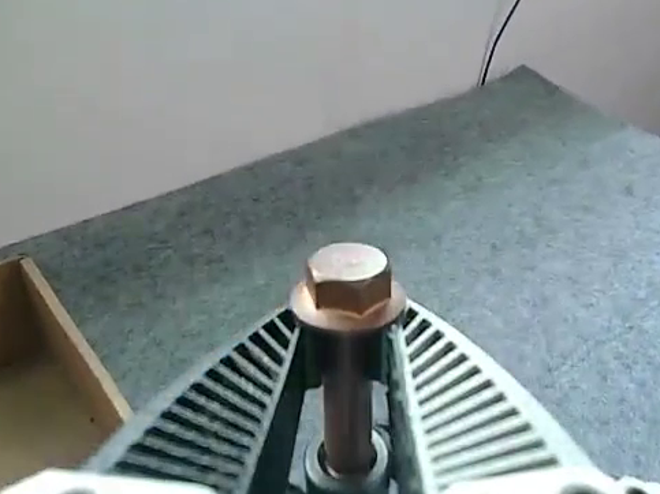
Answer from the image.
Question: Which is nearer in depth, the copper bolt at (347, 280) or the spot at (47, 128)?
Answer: The copper bolt at (347, 280).

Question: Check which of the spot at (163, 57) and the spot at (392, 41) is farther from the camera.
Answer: The spot at (392, 41).

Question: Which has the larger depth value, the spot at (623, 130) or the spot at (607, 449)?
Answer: The spot at (623, 130).

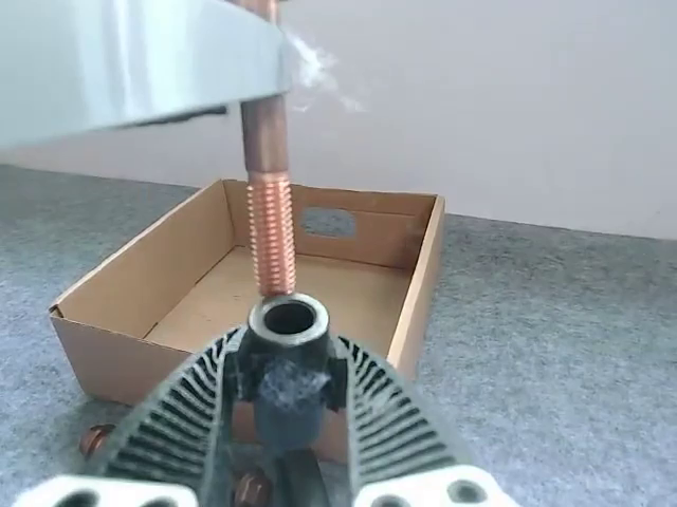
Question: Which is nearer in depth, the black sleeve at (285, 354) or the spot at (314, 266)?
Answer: The black sleeve at (285, 354).

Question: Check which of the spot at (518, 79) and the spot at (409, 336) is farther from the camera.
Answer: The spot at (518, 79).

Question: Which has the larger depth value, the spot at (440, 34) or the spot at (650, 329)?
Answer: The spot at (440, 34).

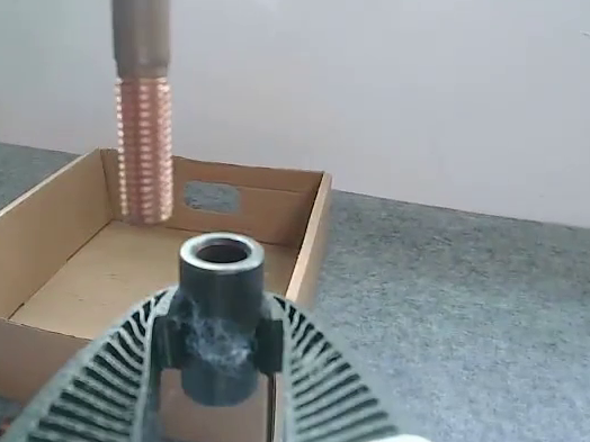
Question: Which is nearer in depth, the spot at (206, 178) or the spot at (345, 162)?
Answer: The spot at (206, 178).

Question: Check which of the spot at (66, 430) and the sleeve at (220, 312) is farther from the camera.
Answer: The sleeve at (220, 312).

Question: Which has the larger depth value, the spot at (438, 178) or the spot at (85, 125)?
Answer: The spot at (85, 125).

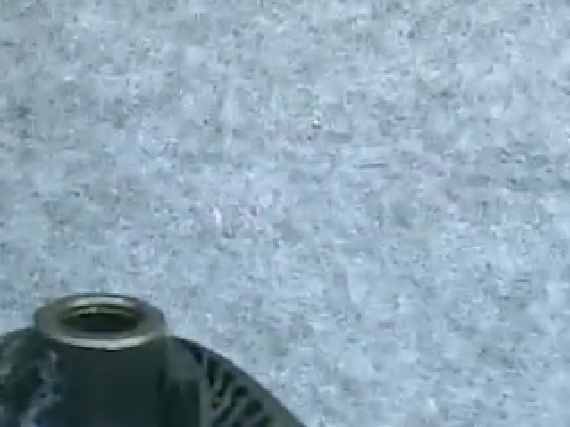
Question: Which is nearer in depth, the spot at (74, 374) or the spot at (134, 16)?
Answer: The spot at (74, 374).

